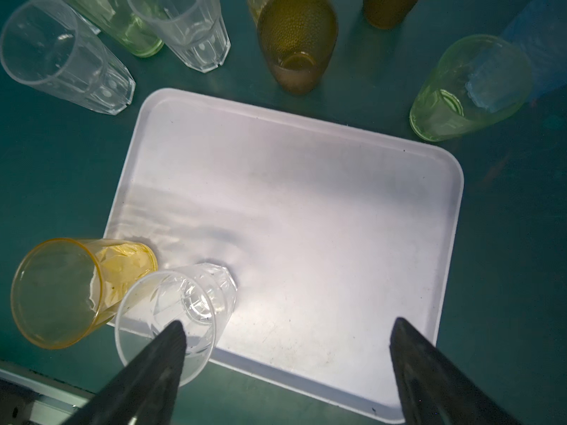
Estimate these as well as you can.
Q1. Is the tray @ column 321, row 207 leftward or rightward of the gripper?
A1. right

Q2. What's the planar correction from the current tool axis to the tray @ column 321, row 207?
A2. right 44 mm, down 41 mm

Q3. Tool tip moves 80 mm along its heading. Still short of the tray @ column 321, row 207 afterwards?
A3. yes

